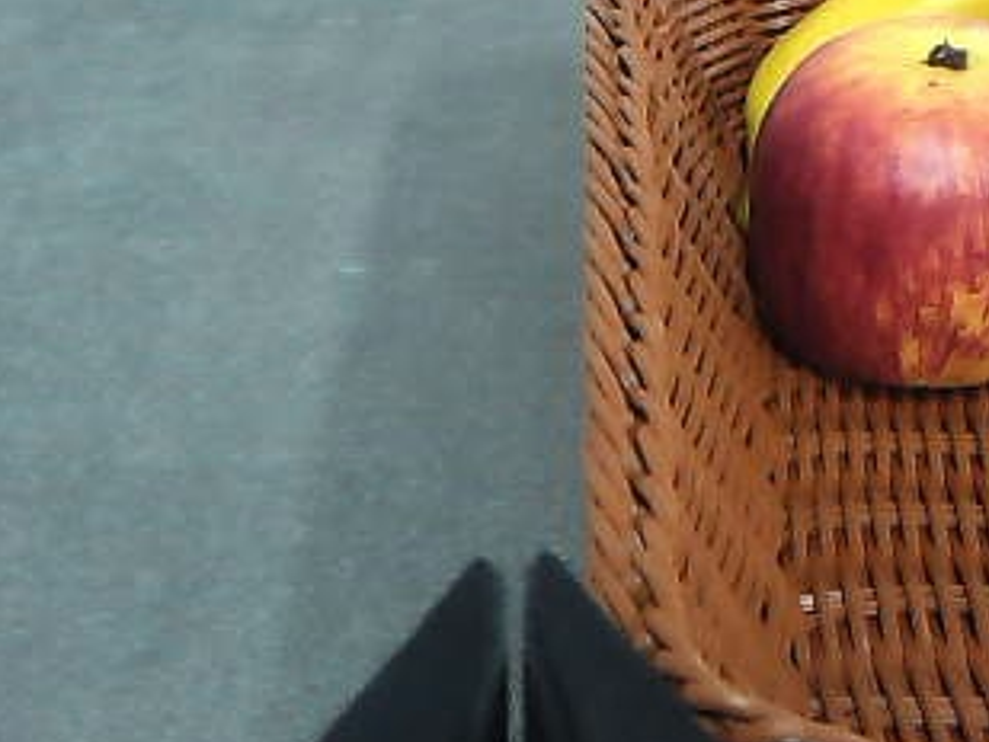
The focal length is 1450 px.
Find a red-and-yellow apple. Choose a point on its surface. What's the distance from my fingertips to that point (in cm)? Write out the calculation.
Where the fingertips would meet: at (528, 600), depth ≈ 12.3 cm
Red-and-yellow apple: at (929, 167), depth ≈ 27.0 cm
Forward = object depth - fingertip depth = 27.0 - 12.3 = 14.7 cm
Right of the fingertips ≈ 7.6 cm
Down from the fingertips ≈ -4.5 cm
Distance = √(forward² + right² + down²) = √(14.7² + 7.6² + (-4.5)²) = 17.1 cm
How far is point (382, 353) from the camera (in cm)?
34.4
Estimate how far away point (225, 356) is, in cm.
34.6
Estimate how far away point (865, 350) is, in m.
0.293
